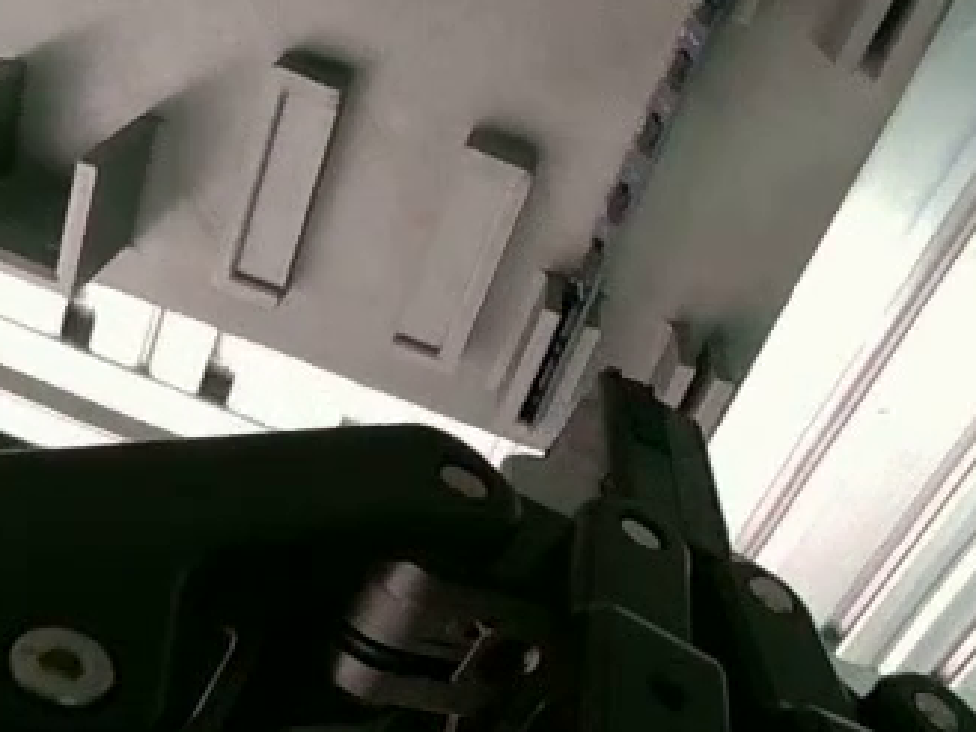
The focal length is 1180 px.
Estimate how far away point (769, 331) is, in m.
0.31
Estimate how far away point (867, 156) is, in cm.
28.2
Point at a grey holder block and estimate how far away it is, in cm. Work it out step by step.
Pixel: (486, 194)
Edges: (431, 235), (501, 262)
Span in the image = sqrt((501 - 431)**2 + (262 - 235)**2) = 75 px
True span ~ 1.8 cm
Depth = focal length * true span / span in the image = 1180 * 1.8 / 75 = 28.3 cm
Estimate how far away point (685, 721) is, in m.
0.09
